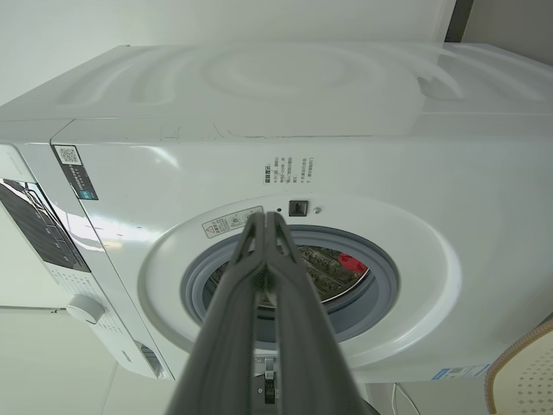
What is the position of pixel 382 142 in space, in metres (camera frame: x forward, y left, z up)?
(0.272, -0.100, 0.062)

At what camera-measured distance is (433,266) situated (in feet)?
1.399

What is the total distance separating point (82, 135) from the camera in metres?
0.269

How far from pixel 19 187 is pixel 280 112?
0.305 metres

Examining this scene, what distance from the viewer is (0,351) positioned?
1.247m

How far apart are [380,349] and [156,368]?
1.559 ft

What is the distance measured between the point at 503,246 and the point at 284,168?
0.312 meters

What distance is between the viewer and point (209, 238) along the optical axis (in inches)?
14.71

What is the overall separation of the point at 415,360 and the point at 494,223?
0.382 meters

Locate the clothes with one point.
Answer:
[353,261]

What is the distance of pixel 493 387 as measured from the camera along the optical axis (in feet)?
1.596

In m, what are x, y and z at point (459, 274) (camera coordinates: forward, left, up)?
(0.408, -0.255, -0.094)

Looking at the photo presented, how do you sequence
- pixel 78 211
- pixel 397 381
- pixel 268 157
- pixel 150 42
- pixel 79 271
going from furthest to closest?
pixel 150 42
pixel 397 381
pixel 79 271
pixel 78 211
pixel 268 157

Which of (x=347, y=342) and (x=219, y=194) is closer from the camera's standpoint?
(x=219, y=194)

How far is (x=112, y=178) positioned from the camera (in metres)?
0.288

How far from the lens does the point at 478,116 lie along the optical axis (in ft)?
1.020

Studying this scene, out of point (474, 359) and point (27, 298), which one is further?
point (27, 298)

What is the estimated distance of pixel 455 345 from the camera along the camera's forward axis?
0.555m
